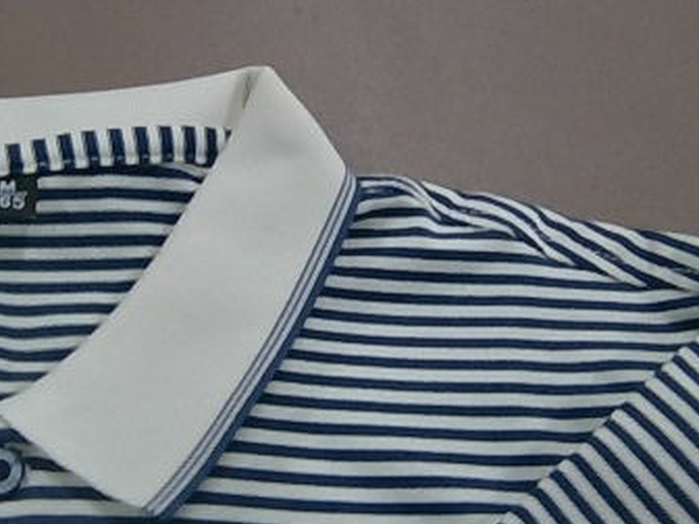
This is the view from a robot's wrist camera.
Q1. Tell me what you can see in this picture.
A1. A close-up of a navy and white striped polo shirt with a white, blue-edged collar, lying on a plain greyish-brown surface.

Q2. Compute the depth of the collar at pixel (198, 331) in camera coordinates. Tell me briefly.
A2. 23.7 centimeters, roughly.

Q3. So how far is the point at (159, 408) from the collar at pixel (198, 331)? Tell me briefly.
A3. Around 2.2 centimeters.

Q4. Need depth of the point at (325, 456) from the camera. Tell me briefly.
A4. The point at (325, 456) sits about 23.6 centimeters away.

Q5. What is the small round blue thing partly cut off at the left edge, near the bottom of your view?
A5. It is a button.

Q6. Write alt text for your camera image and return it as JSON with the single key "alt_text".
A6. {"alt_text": "Close-up of the collar and shoulder of a navy and white striped shirt on a plain greyish-brown background"}

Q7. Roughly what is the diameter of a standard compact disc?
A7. About 12 centimetres

